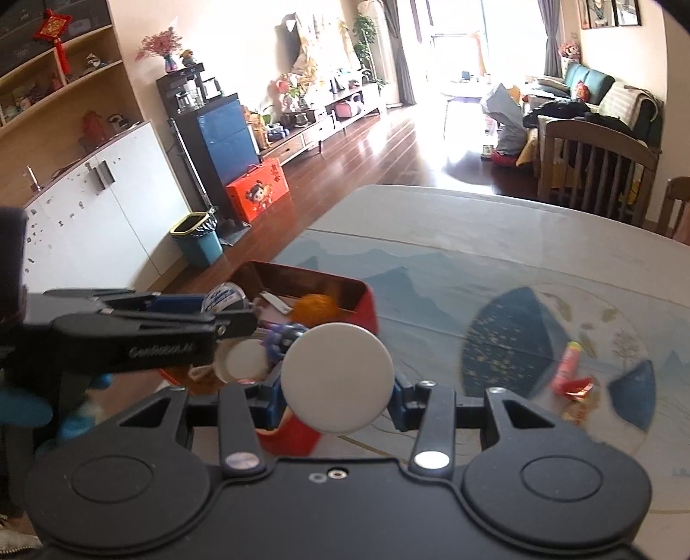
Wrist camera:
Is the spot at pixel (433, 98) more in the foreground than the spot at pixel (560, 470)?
no
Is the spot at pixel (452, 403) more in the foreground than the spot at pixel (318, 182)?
yes
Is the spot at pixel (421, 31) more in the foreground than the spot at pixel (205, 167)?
no
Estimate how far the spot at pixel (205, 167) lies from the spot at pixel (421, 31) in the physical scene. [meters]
3.97 m
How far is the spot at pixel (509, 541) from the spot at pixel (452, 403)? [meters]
0.05 m
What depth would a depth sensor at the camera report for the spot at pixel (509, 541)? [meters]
0.03 m
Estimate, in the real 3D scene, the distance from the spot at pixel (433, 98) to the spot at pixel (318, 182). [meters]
3.03 m
